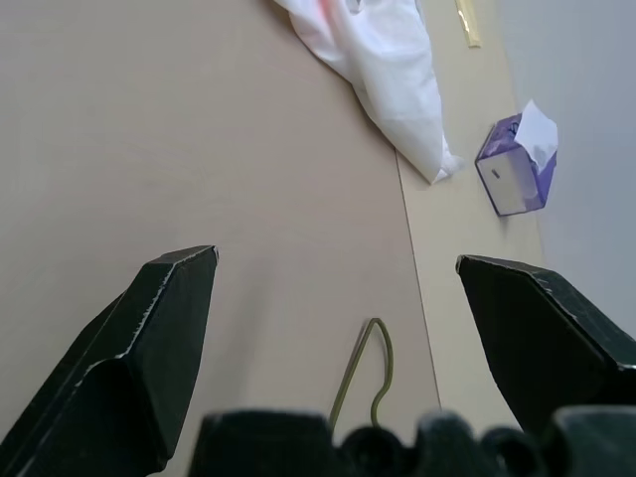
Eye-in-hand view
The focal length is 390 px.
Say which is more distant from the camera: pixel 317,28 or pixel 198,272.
Pixel 317,28
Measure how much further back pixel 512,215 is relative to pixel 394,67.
18.0 centimeters
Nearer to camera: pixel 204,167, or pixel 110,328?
Pixel 110,328
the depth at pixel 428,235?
39.3 centimeters
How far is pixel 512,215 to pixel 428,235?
19.6 centimeters
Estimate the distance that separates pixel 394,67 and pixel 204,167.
20.8 centimeters
